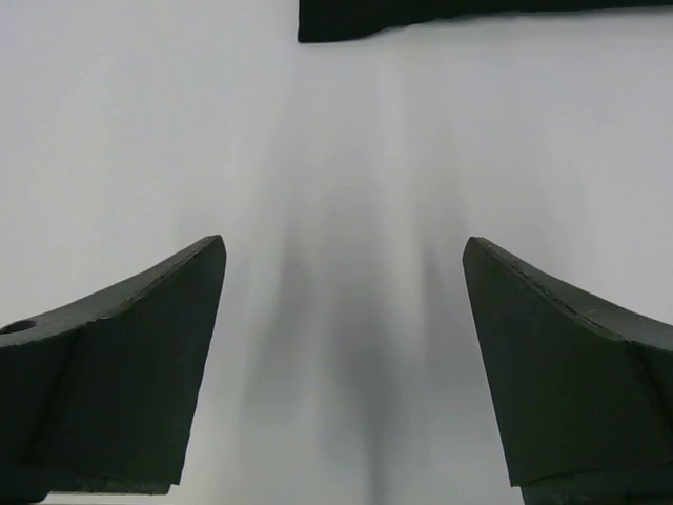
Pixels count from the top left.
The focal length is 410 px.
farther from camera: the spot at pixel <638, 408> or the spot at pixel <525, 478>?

The spot at pixel <525, 478>, I'd say.

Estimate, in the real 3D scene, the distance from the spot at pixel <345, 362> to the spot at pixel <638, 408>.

roughly 13.8 cm

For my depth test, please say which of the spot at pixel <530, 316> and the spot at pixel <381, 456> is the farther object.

That would be the spot at pixel <381, 456>.

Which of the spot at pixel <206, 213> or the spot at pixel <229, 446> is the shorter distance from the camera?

The spot at pixel <229, 446> sits closer.

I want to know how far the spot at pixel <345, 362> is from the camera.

I'd estimate 18.9 cm.

